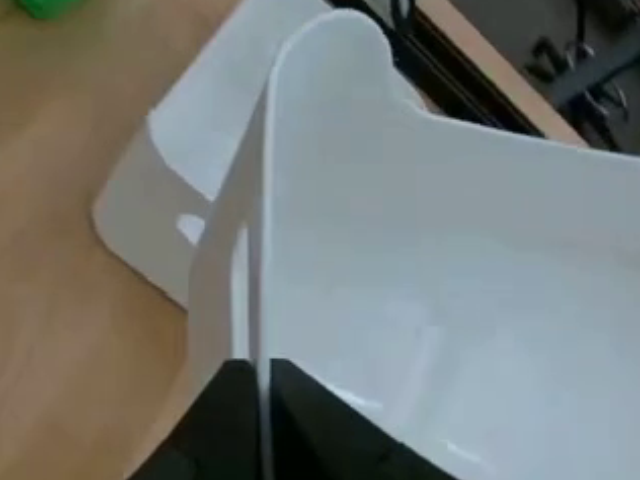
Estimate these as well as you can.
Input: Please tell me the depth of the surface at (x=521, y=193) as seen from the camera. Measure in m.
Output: 0.219 m.
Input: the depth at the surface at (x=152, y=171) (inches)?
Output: 10.6 in.
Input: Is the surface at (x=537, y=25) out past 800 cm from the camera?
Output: No.
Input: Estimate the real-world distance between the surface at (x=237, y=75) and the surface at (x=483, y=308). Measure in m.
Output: 0.242 m.
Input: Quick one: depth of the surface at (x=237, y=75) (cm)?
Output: 40.2 cm.
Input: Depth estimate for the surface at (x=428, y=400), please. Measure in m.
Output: 0.203 m.
